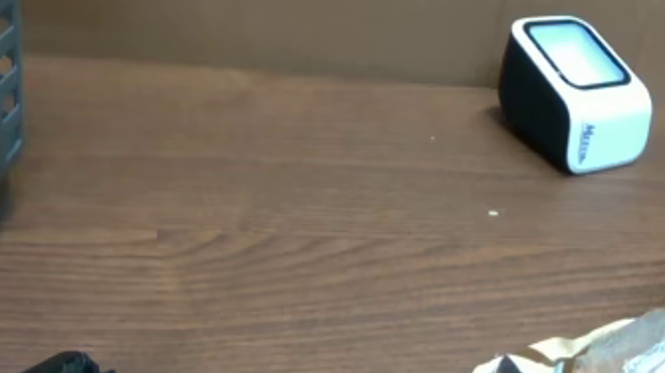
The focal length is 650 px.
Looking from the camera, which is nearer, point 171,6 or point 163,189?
point 163,189

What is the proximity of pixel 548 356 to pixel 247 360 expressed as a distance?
0.145m

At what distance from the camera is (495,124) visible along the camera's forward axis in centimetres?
56.4

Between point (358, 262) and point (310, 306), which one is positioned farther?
point (358, 262)

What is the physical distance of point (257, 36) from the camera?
0.619m

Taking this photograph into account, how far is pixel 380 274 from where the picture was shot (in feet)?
1.250

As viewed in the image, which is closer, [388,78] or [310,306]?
[310,306]

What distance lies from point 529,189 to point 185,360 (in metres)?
0.275

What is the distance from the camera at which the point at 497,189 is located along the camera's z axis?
468 millimetres

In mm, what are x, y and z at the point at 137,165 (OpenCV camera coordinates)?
(-134, -15, 469)

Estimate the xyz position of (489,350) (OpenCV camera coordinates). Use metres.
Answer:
(0.083, 0.086, 0.334)

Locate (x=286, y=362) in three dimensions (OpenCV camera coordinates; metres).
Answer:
(-0.021, 0.086, 0.323)

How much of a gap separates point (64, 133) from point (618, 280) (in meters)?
0.405

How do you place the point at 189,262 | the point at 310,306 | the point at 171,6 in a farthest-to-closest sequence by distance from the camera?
1. the point at 171,6
2. the point at 189,262
3. the point at 310,306

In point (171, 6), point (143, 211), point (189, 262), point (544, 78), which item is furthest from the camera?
point (171, 6)

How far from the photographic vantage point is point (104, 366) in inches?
12.49

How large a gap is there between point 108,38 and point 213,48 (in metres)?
0.097

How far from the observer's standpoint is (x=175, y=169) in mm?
467

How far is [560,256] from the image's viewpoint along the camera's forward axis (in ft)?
1.326

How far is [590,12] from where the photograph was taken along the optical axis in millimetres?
587

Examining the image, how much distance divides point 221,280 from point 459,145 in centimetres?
24.0

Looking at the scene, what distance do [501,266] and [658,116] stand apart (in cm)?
32.2

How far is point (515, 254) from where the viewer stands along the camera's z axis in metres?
0.404
